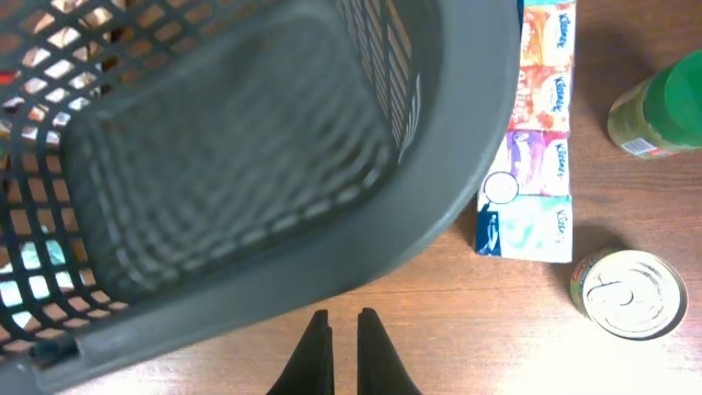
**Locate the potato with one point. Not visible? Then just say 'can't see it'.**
can't see it

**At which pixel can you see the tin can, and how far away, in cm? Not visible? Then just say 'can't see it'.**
626,295, 30 centimetres

